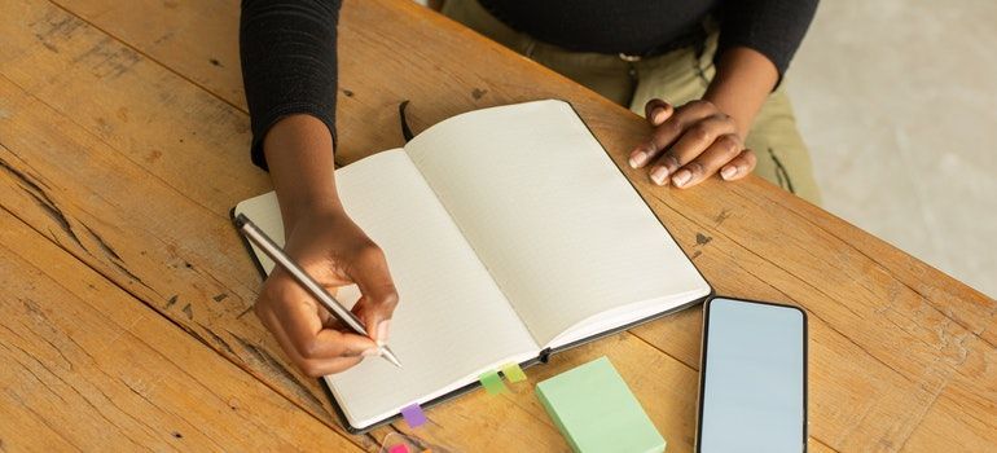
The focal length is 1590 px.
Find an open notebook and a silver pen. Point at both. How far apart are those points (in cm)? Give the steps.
Open notebook: at (497, 251), depth ≈ 103.5 cm
Silver pen: at (307, 281), depth ≈ 93.4 cm
Gap in the image plane ≈ 11.3 cm
Depth gap = 103.5 - 93.4 = 10.1 cm
Distance = √(gap in the image plane² + depth gap²) = √(11.3² + 10.1²) = 15.2 cm
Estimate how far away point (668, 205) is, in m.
1.104
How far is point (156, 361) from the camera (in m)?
0.981
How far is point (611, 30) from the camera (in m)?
1.330
